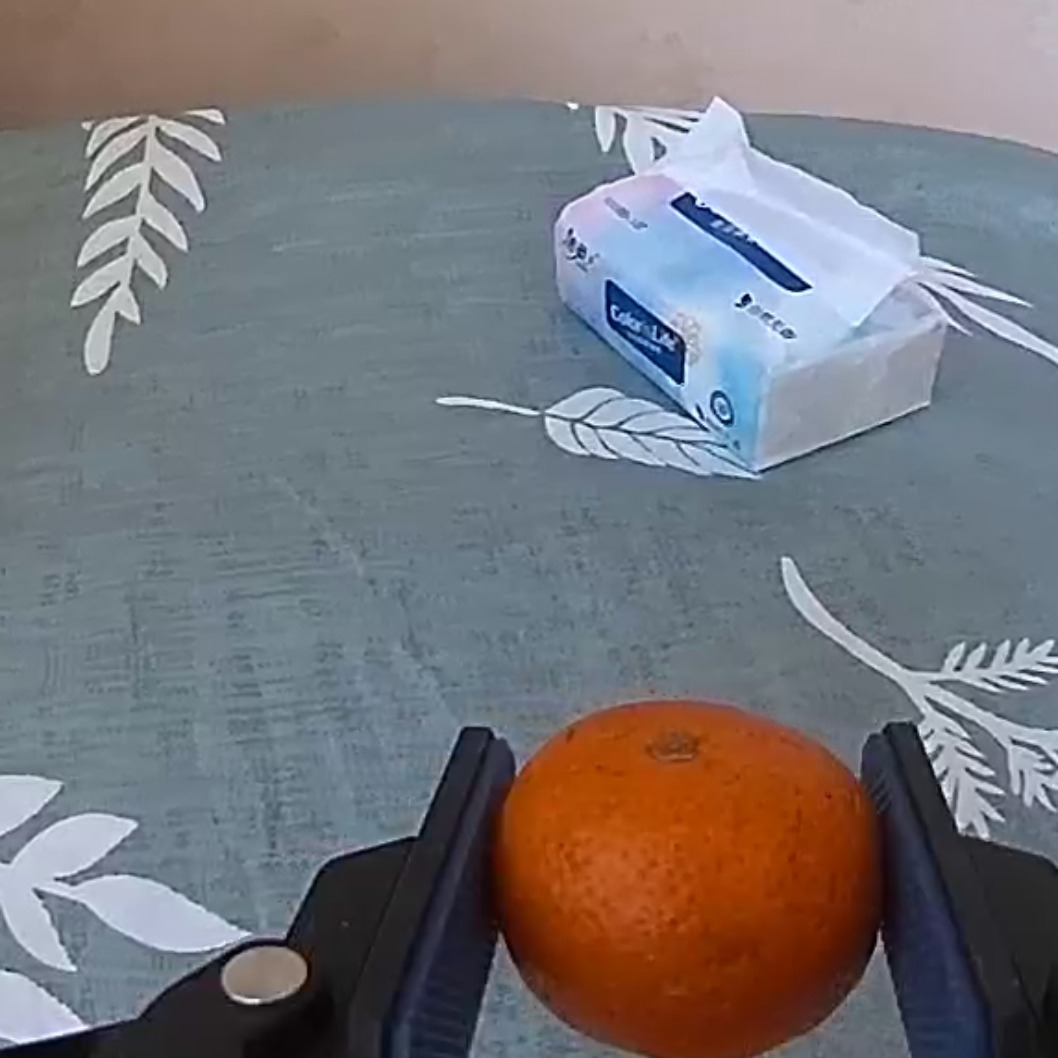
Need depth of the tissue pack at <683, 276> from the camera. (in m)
0.398 m
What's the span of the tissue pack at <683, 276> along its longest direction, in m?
0.148 m
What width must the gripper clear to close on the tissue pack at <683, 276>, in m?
0.080 m
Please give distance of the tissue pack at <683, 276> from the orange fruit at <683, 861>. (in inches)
12.4 in
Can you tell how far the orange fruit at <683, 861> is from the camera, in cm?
9.9 cm
